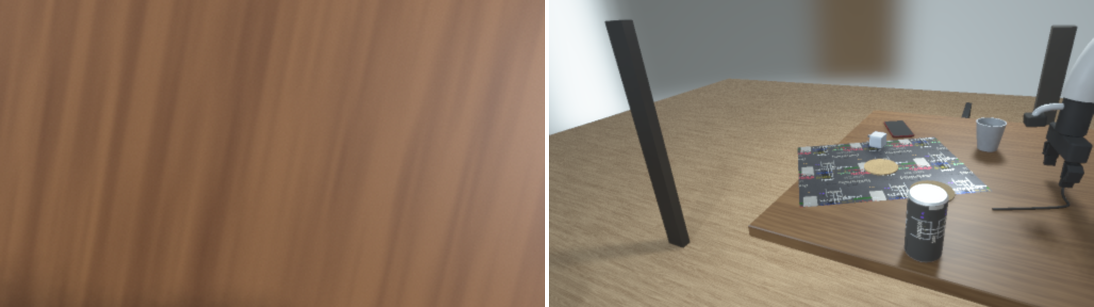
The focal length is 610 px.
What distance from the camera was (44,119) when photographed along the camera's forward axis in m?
0.142

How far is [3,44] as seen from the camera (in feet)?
0.457

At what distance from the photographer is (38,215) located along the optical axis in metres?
0.144

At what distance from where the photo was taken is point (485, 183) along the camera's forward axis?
0.518 feet

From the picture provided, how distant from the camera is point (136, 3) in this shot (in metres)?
0.143

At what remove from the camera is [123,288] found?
0.149 meters

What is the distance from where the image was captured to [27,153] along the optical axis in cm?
14.2

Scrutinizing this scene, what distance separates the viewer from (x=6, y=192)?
14.3cm

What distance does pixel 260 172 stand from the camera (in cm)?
15.0
